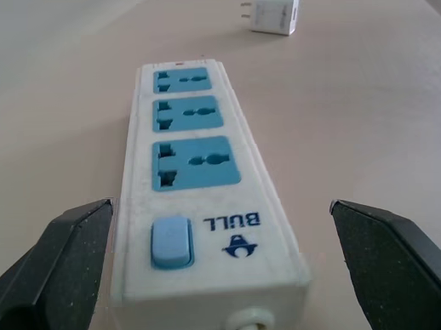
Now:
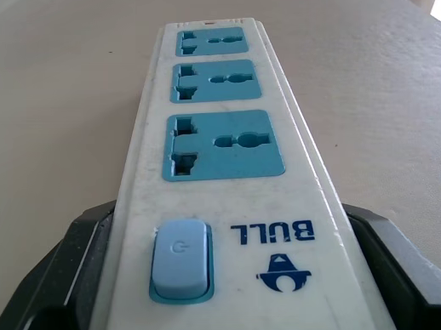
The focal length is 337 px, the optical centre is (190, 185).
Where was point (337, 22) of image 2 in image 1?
[411, 63]
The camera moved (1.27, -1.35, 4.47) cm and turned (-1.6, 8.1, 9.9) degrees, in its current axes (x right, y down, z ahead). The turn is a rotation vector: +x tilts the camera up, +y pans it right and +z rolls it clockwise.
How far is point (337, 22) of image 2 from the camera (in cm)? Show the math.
Same point in image 1: (411, 63)
Lens distortion: too large to triangulate
Depth by eye: about 25.4 cm
